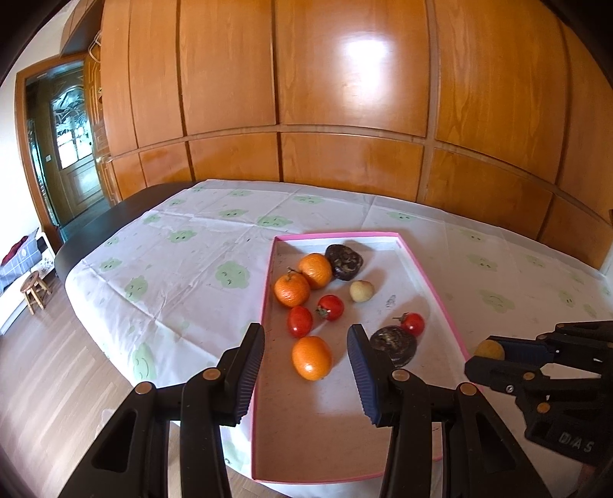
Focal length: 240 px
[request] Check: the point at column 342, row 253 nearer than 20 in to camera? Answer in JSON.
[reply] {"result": true}
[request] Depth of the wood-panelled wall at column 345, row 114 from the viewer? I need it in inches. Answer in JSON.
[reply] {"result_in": 18.5}
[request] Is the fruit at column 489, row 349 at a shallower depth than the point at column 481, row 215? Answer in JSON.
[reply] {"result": true}
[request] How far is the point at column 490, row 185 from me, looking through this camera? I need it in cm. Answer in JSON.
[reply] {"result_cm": 41.3}
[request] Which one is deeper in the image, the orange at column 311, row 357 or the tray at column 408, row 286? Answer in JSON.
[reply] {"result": "tray"}
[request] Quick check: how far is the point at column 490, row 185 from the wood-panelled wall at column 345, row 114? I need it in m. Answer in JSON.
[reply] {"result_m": 0.396}
